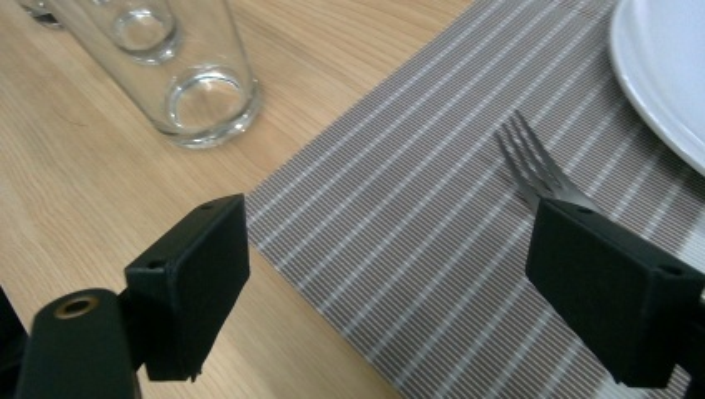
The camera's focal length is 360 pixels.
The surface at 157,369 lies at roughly 65 mm from the camera.
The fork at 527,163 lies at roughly 163 mm from the camera.
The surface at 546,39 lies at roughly 206 mm from the camera.
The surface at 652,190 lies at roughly 157 mm from the camera.
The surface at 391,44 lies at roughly 212 mm from the camera.
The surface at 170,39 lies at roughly 137 mm from the camera.
